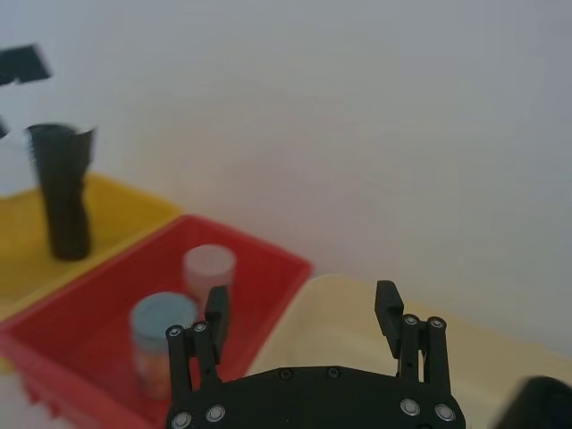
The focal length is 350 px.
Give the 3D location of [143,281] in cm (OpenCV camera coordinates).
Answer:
(-16.8, 7.7, 40.8)

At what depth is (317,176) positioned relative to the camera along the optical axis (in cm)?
42.6

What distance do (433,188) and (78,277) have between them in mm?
376

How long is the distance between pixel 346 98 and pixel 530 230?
0.780 feet

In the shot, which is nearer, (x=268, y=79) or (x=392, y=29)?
(x=392, y=29)

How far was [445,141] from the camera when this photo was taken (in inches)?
14.20

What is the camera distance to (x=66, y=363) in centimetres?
32.8

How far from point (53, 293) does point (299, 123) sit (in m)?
0.30

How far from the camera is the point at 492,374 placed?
0.38 m

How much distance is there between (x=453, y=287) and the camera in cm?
41.9

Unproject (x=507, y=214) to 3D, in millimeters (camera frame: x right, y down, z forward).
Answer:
(231, 0, 367)

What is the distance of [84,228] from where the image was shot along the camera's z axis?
0.43 m

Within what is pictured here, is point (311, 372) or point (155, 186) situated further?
point (155, 186)

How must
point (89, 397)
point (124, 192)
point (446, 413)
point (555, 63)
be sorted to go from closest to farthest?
1. point (446, 413)
2. point (89, 397)
3. point (555, 63)
4. point (124, 192)

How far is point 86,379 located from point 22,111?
0.45 meters

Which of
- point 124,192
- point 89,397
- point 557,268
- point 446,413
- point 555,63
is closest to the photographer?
point 446,413

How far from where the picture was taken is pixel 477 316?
0.42 m

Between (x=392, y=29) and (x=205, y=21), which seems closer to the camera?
(x=392, y=29)

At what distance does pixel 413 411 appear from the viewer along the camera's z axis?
97 mm

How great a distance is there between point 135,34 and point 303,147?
25.6 centimetres

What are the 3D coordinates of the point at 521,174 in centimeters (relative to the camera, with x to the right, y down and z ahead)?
(23.3, -4.0, 34.7)

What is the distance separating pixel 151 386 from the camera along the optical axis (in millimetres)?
300

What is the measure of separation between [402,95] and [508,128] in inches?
4.13
